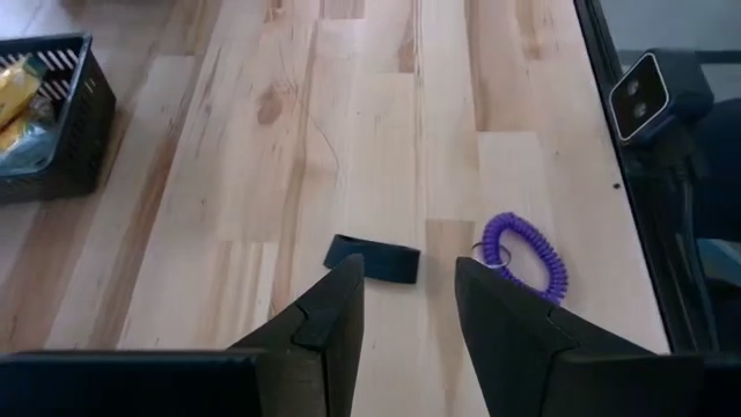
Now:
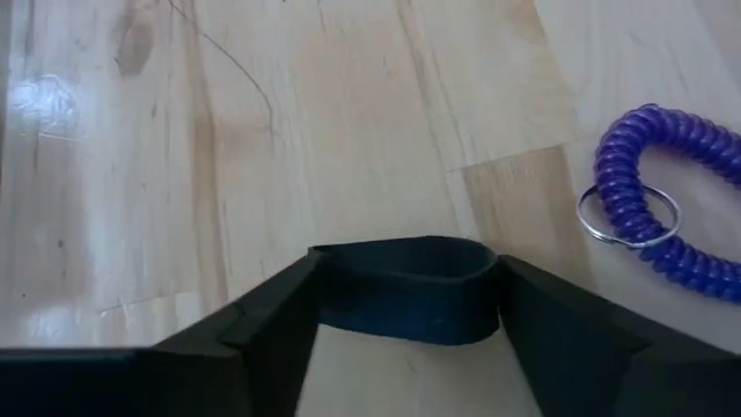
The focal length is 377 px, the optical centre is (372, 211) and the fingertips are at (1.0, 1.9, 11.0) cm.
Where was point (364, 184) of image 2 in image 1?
[376, 214]
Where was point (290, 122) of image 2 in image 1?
[347, 173]
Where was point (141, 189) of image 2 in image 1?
[257, 185]
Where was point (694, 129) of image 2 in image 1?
[525, 226]
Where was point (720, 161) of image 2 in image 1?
[532, 242]
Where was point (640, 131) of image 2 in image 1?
[504, 221]
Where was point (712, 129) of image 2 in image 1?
[532, 228]
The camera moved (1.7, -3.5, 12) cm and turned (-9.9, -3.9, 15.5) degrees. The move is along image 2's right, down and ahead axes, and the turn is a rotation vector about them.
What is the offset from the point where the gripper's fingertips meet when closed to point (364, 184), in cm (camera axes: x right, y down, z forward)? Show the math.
Match in image 1: (376, 214)
Lens distortion: small
Without the rotation = (376, 214) rotated by (9.9, 3.9, -15.5) degrees = (393, 144)
Parallax in y = 144 - 184 = -40 px
Pixels from centre = 144 - 211 = -67 px
Depth = (focal length * move down - pixels from centre * move ahead) / parallax = (377 * (-3.5) - (-67) * 12) / (-40) = (-1319.5 - (-804)) / (-40) = -515.5 / (-40) = 12.9 cm
Right of the camera = (x - centre x) * depth / focal length = (364 - 372) * 12.9 / 377 = -0.3 cm
Down from the camera = (y - centre y) * depth / focal length = (184 - 211) * 12.9 / 377 = -0.9 cm
Offset = (right, down, depth) - fingertips = (-0.3, -0.9, 12.9) - (1.0, 1.9, 11.0) = (-1.3, -2.8, 1.9) cm
Between the fingers? no
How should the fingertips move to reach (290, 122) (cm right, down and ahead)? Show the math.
Match in image 1: (347, 173)
Lens distortion: small
Without the rotation = (347, 173) rotated by (9.9, 3.9, -15.5) degrees = (354, 111)
Parallax in x = 354 - 290 = 64 px
Pixels from centre = 354 - 372 = -18 px
Depth = (focal length * move right - pixels from centre * move ahead) / parallax = (377 * 1.7 - (-18) * 12) / 64 = (640.9 - (-216)) / 64 = 856.9 / 64 = 13.4 cm
Right of the camera = (x - centre x) * depth / focal length = (290 - 372) * 13.4 / 377 = -2.9 cm
Down from the camera = (y - centre y) * depth / focal length = (122 - 211) * 13.4 / 377 = -3.2 cm
Offset = (right, down, depth) - fingertips = (-2.9, -3.2, 13.4) - (1.0, 1.9, 11.0) = (-3.9, -5.1, 2.4) cm
Between the fingers? no
